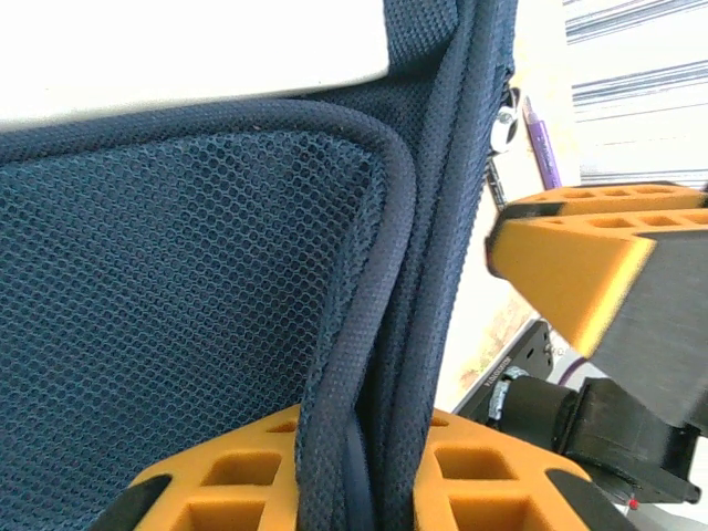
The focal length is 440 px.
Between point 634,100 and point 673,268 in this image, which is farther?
point 634,100

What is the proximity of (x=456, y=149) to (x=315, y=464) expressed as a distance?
5.8 cm

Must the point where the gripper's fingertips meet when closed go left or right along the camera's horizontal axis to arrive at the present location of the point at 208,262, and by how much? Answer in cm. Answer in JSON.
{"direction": "left", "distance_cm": 4.1}

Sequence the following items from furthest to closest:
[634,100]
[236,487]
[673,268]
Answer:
[634,100] → [673,268] → [236,487]

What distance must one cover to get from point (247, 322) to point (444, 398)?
0.286 m

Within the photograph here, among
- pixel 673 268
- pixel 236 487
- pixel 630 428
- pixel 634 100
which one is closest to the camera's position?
pixel 236 487

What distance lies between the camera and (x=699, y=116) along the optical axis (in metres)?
0.455

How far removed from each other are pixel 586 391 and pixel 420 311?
339mm

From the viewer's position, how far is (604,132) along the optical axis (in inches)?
20.61

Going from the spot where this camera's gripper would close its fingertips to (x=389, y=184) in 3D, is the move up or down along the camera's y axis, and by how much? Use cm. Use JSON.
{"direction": "up", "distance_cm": 5.0}

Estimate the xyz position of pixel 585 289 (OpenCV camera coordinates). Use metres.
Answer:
(0.052, 0.005, 0.095)

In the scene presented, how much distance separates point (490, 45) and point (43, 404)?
0.137 meters

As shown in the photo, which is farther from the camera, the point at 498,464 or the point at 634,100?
the point at 634,100

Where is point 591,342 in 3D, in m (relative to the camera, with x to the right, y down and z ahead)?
(0.055, 0.018, 0.098)

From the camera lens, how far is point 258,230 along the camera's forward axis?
0.115m

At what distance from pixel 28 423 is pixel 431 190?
0.386ft

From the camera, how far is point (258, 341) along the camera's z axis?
0.122 m

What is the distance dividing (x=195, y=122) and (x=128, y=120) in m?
0.018

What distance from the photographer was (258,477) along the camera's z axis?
0.073 meters

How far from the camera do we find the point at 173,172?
0.111 metres

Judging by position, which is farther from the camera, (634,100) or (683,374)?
(634,100)

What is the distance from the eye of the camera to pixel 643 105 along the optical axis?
48.3 cm

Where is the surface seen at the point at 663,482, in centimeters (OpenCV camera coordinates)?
(20.7, 14.3, 28.4)

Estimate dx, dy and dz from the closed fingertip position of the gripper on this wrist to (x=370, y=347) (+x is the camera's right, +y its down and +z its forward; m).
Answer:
(0.001, -0.021, -0.023)

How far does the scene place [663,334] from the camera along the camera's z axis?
0.310ft

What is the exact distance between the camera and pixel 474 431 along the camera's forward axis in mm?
75

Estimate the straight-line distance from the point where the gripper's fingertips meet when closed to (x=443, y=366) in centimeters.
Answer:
28.4
